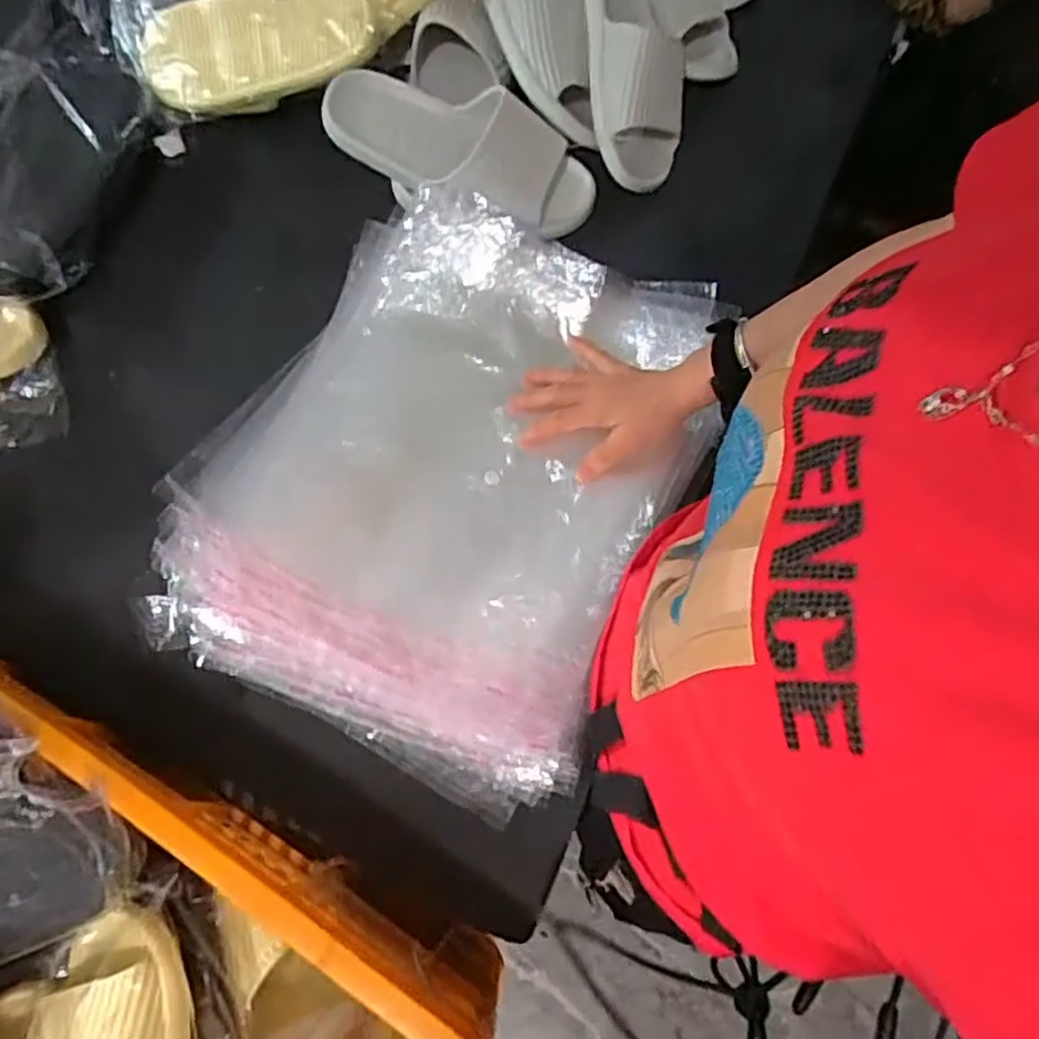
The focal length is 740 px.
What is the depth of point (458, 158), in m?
0.671
